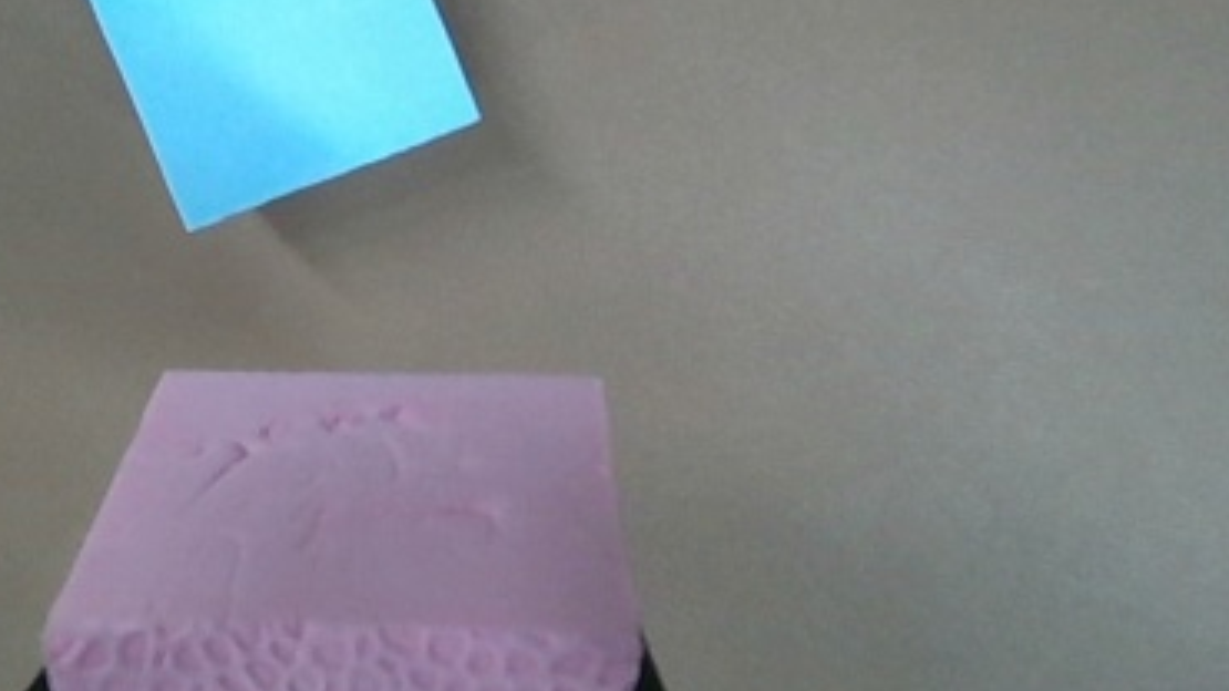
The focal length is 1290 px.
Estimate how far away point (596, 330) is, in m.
0.309
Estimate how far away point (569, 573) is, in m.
0.131
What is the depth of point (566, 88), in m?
0.299
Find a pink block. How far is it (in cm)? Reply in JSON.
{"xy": [347, 616], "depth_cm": 12.4}
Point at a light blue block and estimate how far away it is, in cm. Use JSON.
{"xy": [267, 14], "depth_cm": 24.0}
